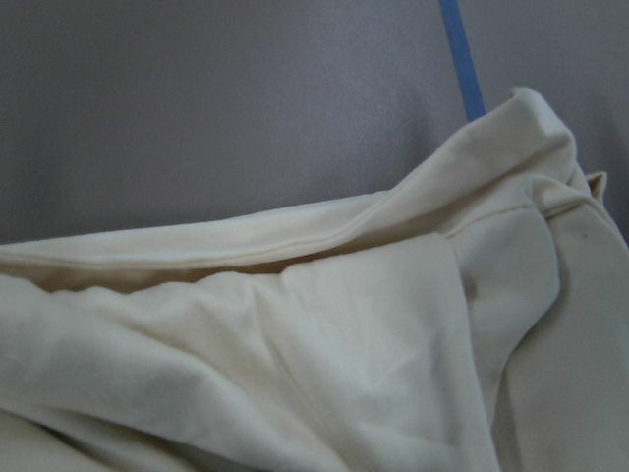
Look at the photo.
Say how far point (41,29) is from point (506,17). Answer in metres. About 0.216 m apart.
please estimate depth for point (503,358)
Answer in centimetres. The camera is 16.9 cm from point (503,358).
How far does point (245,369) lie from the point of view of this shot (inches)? 5.6 in, roughly.
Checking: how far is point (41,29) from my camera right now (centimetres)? Point (41,29) sits about 18.6 cm away.
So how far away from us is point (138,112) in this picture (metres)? Depth: 0.183 m.
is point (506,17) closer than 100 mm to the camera no
